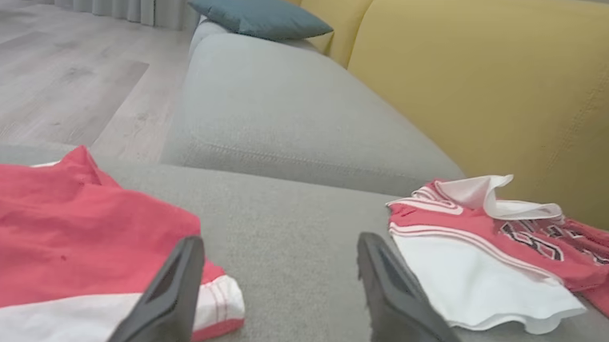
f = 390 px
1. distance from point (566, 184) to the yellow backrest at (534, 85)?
18.2 centimeters.
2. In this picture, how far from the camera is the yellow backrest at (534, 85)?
72.6 centimeters.
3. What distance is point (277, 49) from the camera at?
136.6 centimeters.
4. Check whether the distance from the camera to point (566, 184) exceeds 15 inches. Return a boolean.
True
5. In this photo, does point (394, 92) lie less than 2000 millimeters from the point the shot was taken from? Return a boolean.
True
